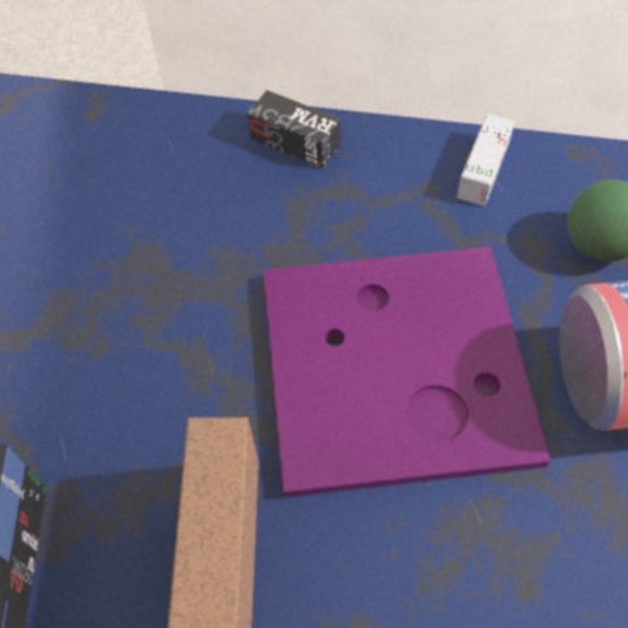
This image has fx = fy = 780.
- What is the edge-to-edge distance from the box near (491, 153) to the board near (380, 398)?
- 3.4 cm.
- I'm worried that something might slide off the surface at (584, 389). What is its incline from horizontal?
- 90 degrees.
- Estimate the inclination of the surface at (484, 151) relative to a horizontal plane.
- 0 degrees.
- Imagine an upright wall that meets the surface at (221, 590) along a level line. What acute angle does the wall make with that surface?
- 90 degrees.
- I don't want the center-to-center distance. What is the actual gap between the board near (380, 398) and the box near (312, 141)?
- 7.3 cm.
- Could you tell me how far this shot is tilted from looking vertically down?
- 31 degrees.
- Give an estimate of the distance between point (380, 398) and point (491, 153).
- 16.1 cm.
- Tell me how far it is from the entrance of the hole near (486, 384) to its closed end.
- 0.7 cm.
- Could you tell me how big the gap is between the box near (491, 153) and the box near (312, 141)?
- 7.7 cm.
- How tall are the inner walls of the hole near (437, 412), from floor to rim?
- 0.4 cm.
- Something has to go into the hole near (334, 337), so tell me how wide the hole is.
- 1.0 cm.
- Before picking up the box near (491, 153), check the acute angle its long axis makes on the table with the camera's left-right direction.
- 68 degrees.
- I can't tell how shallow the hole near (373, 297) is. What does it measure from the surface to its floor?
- 0.5 cm.
